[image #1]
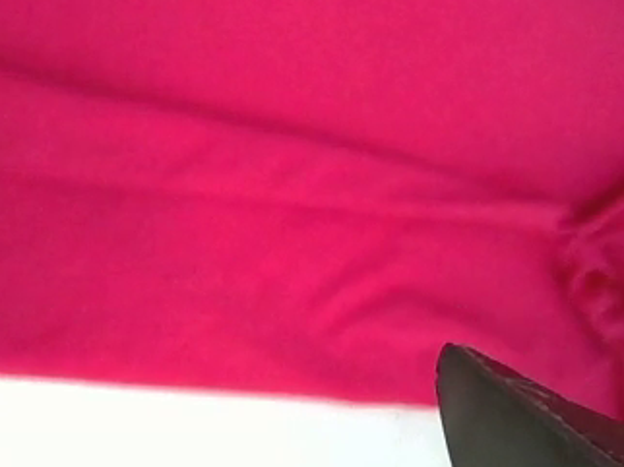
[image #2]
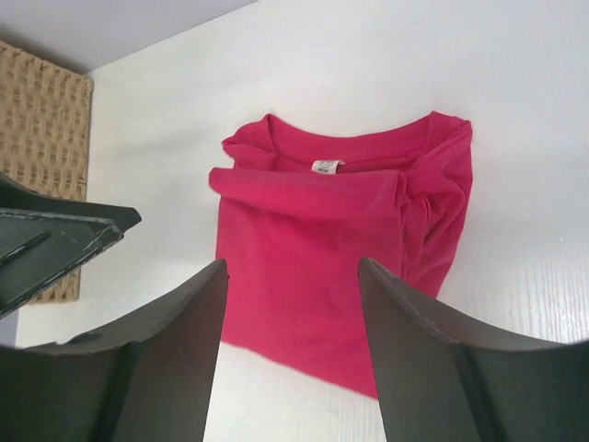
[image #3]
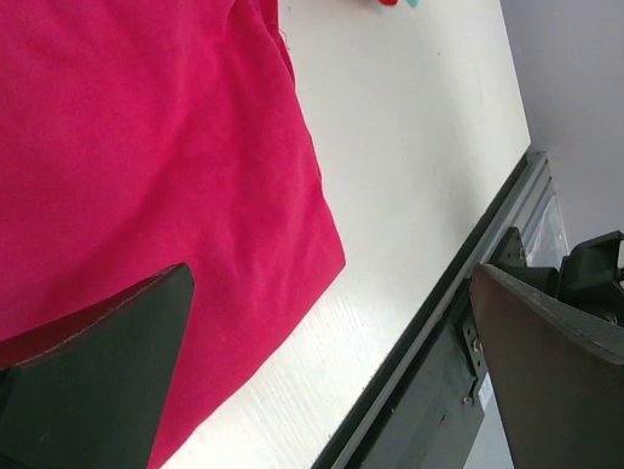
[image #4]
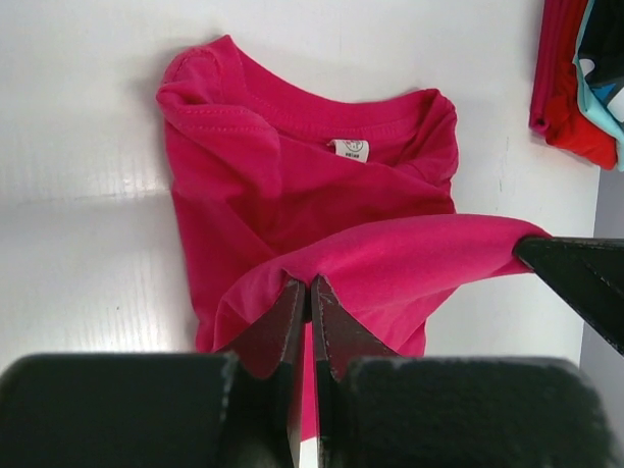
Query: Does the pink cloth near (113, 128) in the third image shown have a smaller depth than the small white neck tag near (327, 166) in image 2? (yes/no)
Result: yes
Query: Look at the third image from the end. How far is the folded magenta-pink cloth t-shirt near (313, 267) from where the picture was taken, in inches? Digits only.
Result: 13.0
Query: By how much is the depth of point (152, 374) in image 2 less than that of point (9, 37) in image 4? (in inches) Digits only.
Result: 3.3
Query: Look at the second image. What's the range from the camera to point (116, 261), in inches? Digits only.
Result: 19.5
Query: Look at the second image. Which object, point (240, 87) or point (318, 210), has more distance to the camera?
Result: point (240, 87)
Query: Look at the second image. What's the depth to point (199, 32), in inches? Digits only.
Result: 18.9
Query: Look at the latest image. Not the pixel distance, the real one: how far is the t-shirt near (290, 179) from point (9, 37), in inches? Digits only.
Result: 5.5
